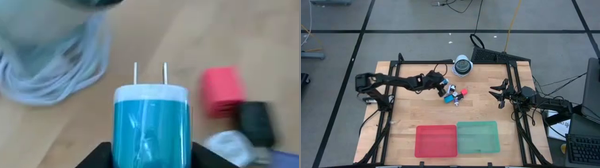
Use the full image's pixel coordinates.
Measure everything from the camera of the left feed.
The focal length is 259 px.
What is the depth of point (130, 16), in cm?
35.4
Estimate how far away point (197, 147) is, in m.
0.098
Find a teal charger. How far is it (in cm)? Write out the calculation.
Position in the image: (152, 131)
Edge pixels: (114, 125), (190, 125)
Size in pixels = 190 - 114 = 76 px
Actual size ≈ 2.8 cm
Distance = focal length · actual size / size in pixels = 259 · 2.8 / 76 = 9.5 cm
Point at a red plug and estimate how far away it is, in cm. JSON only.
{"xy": [220, 91], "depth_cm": 23.7}
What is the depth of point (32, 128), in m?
0.271
